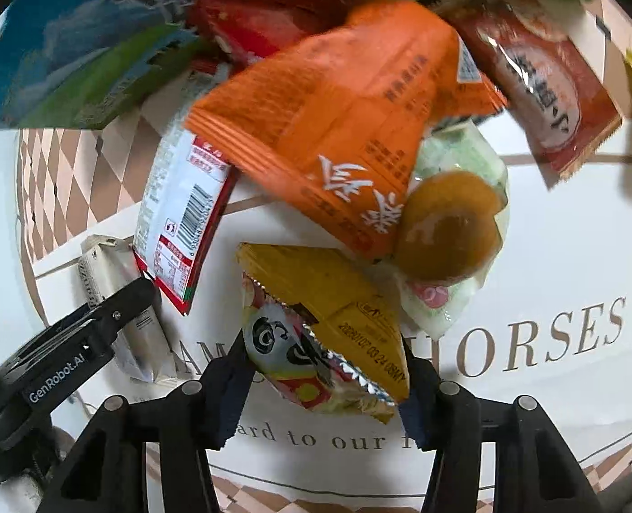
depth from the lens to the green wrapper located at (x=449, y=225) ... 3.2 in.
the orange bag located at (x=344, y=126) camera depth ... 2.9 in.
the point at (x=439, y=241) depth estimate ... 3.3 in.
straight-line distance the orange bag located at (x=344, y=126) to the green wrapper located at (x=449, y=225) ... 1.7 in.
